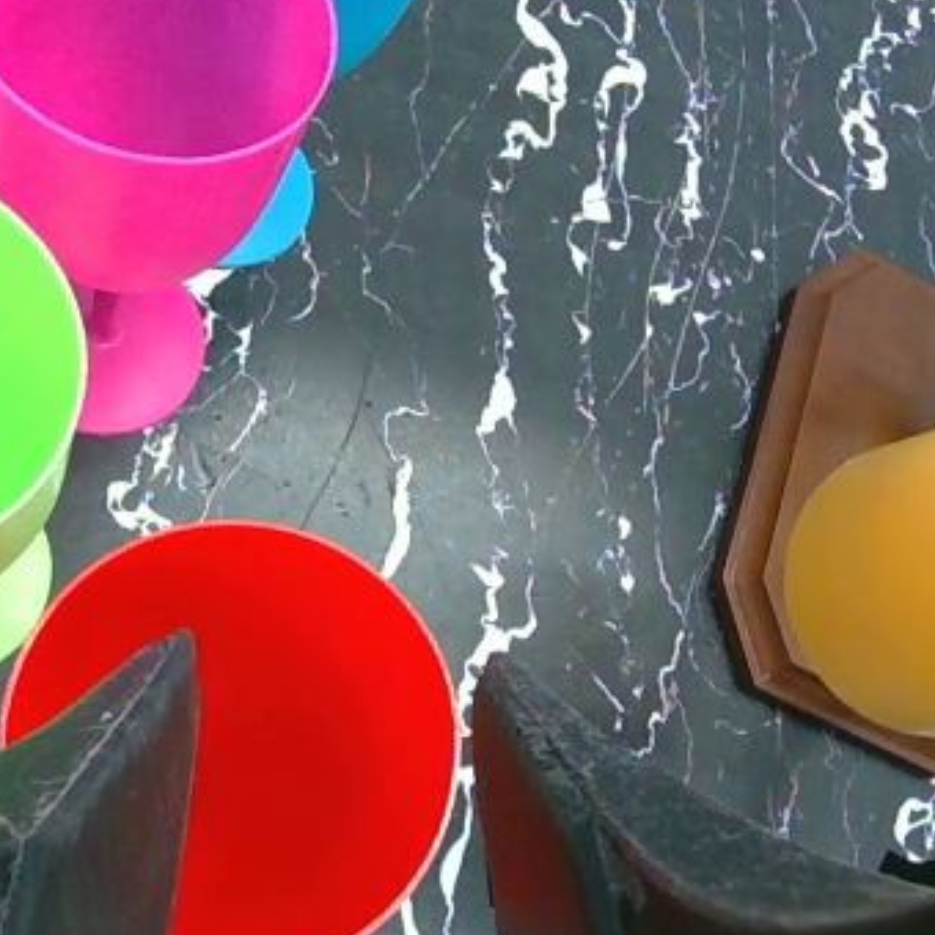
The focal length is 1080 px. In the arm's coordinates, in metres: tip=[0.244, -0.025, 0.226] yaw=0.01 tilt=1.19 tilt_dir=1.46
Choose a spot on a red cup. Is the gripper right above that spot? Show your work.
Red cup: pixel (328, 724)
Going straight down, the gripper lands at: (149, 784)
Offset right in the image ≈ 0.023 m
Offset up in the image ≈ 0.004 m
Image right, in the arm's axes = (cos(yaw), sin(yaw)) = (cos(0.01), sin(0.01)) = (1.000, 0.010)
Image up, in the arm's axes = (-sin(yaw), cos(yaw)) = (-0.010, 1.000)
Move = offset right × image right + offset up × image up = 0.023 × (1.000, 0.010) + 0.004 × (-0.010, 1.000) = (0.023, 0.004) m
Goal = tip + move = (0.244, -0.025) + (0.023, 0.004) = (0.267, -0.021) m
Distance to move = √(0.023² + 0.004²) = 0.023 m
Lined up (within 0.02 m)? 0.023 ≥ 0.02, so no
